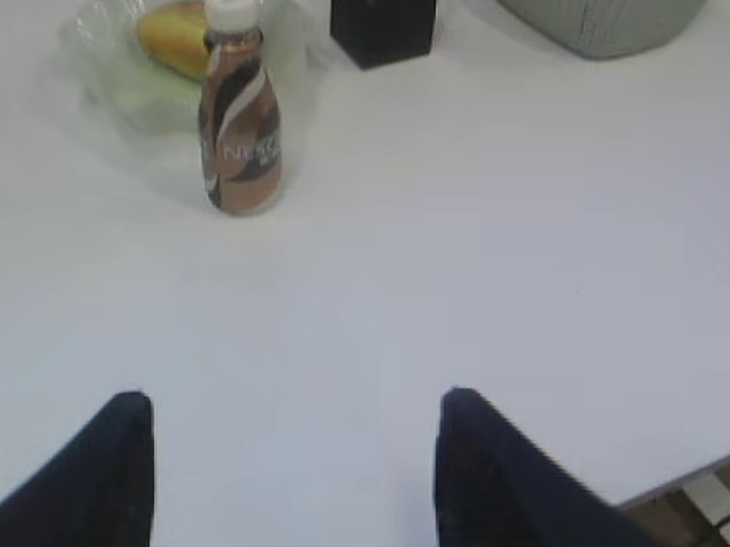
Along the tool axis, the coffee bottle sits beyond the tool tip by 396 mm.
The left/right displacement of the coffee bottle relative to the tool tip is 32 mm left.
